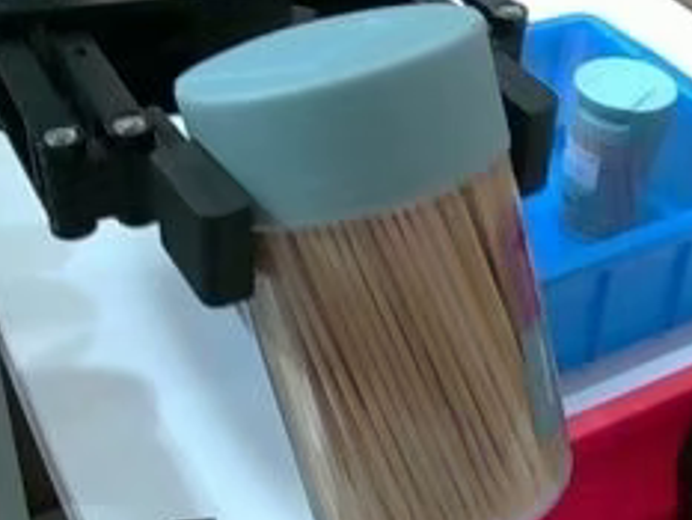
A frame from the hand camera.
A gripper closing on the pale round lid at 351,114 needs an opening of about 0.04 metres.
